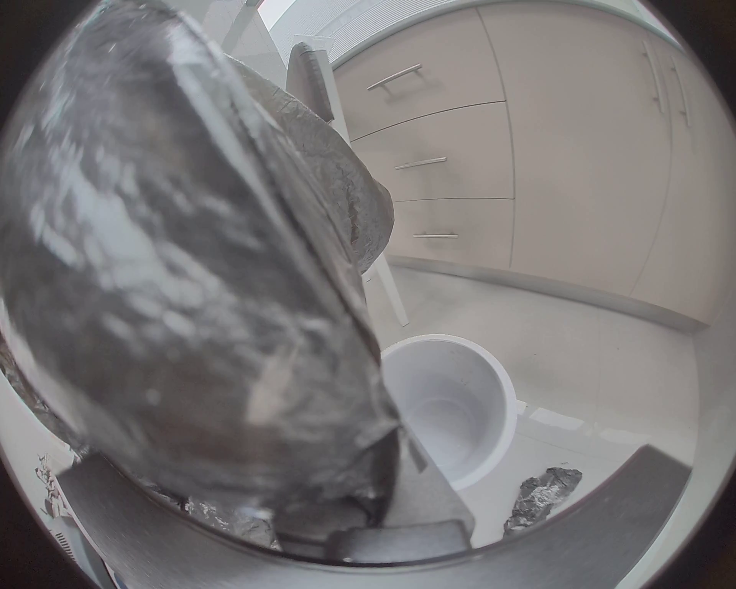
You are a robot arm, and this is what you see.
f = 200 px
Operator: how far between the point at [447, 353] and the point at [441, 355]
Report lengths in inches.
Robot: Just about 0.5 inches.
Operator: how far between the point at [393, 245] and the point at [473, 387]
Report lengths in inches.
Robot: Just about 22.6 inches.
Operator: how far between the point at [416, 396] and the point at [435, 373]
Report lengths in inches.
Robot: Just about 3.8 inches.
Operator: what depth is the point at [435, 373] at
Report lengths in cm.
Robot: About 37.0 centimetres from the camera.
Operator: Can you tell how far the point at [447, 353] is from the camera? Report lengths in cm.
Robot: 31.9 centimetres from the camera.
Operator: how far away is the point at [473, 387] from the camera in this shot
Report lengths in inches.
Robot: It's about 13.0 inches away.
